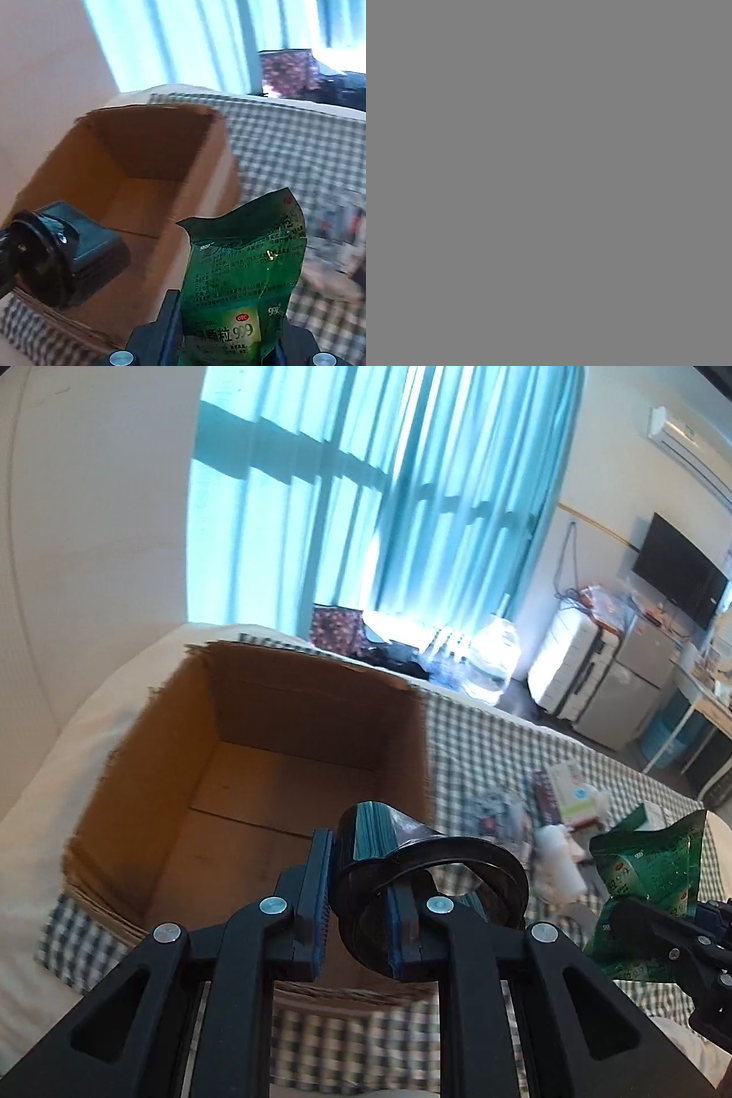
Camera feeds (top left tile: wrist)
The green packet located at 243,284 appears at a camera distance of 91 millimetres.
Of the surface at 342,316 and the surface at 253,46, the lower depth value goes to the surface at 342,316.
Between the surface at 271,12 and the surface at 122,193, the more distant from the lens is the surface at 271,12.
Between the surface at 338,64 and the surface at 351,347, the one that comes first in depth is the surface at 351,347.
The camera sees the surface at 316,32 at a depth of 1764 millimetres.
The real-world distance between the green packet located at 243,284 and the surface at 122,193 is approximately 425 millimetres.
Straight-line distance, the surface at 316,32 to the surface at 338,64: 305 millimetres.
